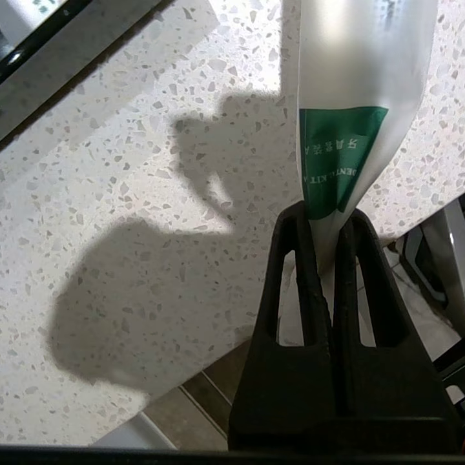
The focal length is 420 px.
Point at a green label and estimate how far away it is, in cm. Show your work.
Position in the image: (340, 131)
Edges: (343, 109), (346, 202)
Size in the image = sqrt((346 - 343)^2 + (202 - 109)^2) = 93 px
Physical size ≈ 2.7 cm
Distance = focal length * physical size / size in the image = 420 * 2.7 / 93 = 12.2 cm
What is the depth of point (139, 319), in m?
0.22
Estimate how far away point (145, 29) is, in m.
0.18
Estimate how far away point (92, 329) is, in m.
0.22
